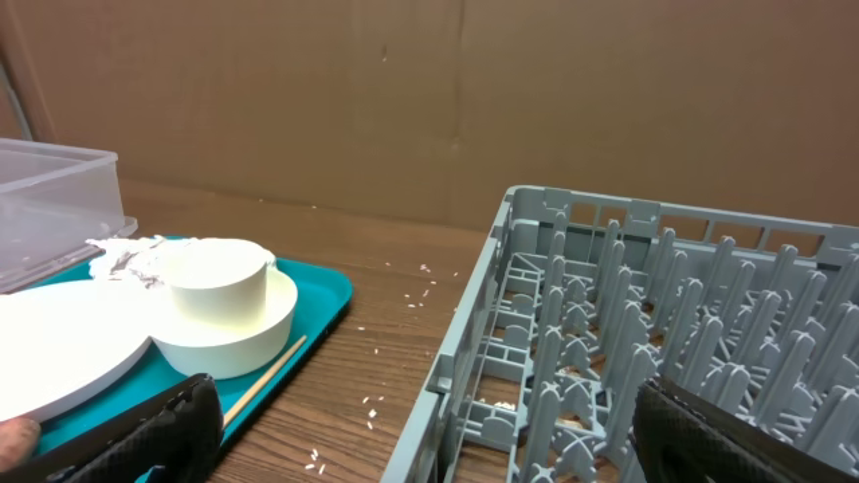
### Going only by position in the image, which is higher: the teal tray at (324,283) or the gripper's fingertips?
the teal tray at (324,283)

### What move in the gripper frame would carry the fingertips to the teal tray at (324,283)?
left: 11.3 cm; down: 17.0 cm; forward: 34.1 cm

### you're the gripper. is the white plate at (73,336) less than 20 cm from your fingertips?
no

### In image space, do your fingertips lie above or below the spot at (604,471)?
above

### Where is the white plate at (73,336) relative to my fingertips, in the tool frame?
left: 30.9 cm; down: 16.1 cm; forward: 23.3 cm

